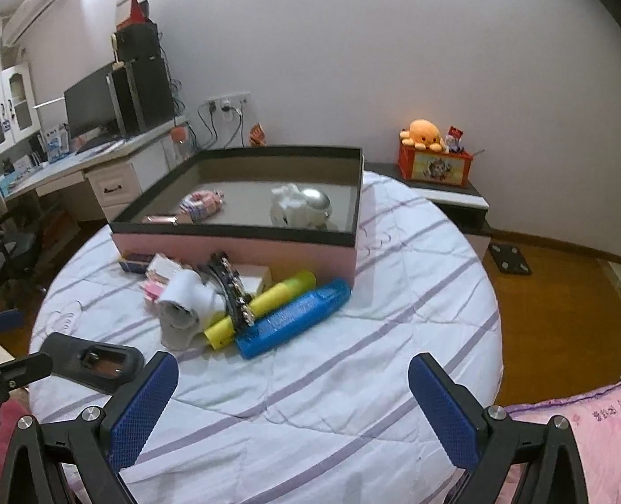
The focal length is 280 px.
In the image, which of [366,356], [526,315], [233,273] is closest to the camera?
[366,356]

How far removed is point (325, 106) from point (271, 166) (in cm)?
98.7

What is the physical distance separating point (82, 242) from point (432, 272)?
2.446 m

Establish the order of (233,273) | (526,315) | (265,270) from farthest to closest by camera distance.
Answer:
1. (526,315)
2. (265,270)
3. (233,273)

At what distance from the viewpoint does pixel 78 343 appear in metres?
0.180

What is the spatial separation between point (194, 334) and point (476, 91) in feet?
5.026

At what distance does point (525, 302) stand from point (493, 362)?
1.320 m

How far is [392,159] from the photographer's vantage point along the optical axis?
4.410ft

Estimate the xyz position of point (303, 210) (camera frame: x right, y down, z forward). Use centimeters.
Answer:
(-0.7, -4.1, 27.2)

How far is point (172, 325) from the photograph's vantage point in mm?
199

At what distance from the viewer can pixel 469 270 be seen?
257 mm

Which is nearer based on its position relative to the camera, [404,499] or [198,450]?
[404,499]

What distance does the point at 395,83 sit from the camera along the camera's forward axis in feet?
3.609

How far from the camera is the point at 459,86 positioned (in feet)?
3.400

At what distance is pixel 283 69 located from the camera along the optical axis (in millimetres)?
1119

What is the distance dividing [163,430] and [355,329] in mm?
164

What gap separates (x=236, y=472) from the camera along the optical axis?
12.1 centimetres

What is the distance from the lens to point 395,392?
0.538 ft

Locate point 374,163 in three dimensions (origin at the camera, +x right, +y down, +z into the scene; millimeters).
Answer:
(330, -457, 1348)

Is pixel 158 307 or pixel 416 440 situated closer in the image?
pixel 416 440

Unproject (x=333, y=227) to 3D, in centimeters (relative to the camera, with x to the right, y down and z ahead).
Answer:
(2.6, -2.9, 32.2)

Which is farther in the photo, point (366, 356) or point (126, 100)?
point (126, 100)

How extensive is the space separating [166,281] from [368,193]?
0.962ft
